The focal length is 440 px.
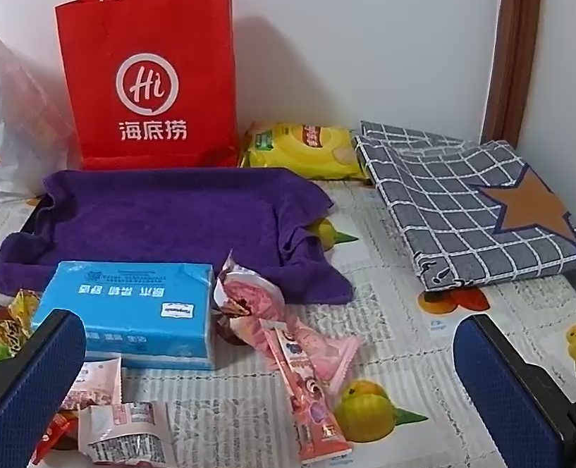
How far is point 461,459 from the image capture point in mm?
287

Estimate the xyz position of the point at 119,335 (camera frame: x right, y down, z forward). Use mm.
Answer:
(-134, 84, 325)

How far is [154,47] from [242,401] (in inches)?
16.14

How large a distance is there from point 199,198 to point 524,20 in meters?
0.59

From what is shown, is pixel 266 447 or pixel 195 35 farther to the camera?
pixel 195 35

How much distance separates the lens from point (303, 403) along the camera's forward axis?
1.024 ft

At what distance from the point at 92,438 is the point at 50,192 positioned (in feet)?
1.18

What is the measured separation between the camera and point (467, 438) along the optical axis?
302 mm

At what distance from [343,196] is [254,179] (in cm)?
12.3

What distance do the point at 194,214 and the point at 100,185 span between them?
14.8 centimetres

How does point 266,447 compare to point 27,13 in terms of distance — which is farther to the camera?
point 27,13

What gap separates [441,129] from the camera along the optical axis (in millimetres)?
729

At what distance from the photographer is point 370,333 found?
1.311 ft

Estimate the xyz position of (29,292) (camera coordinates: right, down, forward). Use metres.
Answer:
(-0.239, 0.060, 0.351)

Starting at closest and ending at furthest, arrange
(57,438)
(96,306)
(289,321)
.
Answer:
1. (57,438)
2. (96,306)
3. (289,321)

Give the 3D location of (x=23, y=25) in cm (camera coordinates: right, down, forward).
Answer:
(-41.9, -32.1, 53.6)

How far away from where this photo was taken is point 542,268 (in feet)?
1.45

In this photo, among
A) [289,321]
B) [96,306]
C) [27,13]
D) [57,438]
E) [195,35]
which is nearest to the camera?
[57,438]

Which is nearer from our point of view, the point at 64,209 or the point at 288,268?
the point at 288,268

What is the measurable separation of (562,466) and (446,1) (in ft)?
2.33

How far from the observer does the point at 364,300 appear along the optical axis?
43.4 centimetres

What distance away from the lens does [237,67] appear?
2.068 feet

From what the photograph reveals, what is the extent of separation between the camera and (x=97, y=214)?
0.53 m
